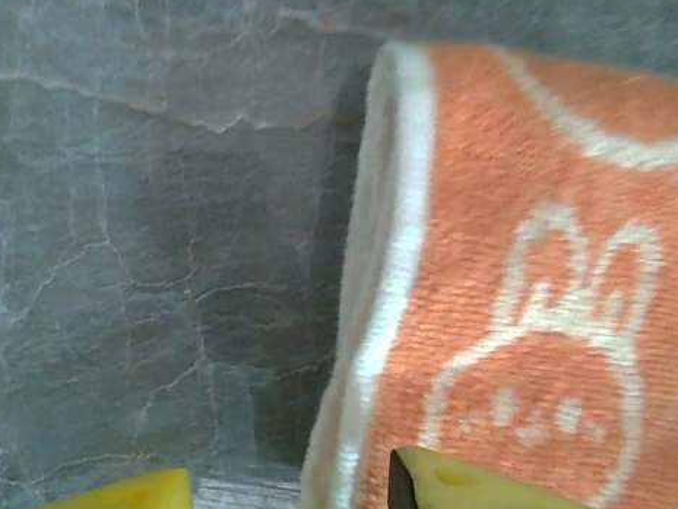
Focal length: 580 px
<question>I want to know how far the spot at (624, 306) is from the camera. Use a full sentence.</question>
<answer>Looking through the camera, the spot at (624, 306) is about 11.2 cm away.</answer>
<question>In three-dimensional space, how far apart are the spot at (624, 306) and the spot at (610, 208)? Use a full sentence.</question>
<answer>The straight-line distance between the spot at (624, 306) and the spot at (610, 208) is 1.9 cm.</answer>
<question>How far away does the spot at (610, 208) sit from the point where this was shot? Use a full sentence.</question>
<answer>The camera is separated from the spot at (610, 208) by 10.8 cm.</answer>
<question>Under 5.4 cm from the camera, the spot at (399, 429)?</question>
<answer>no</answer>
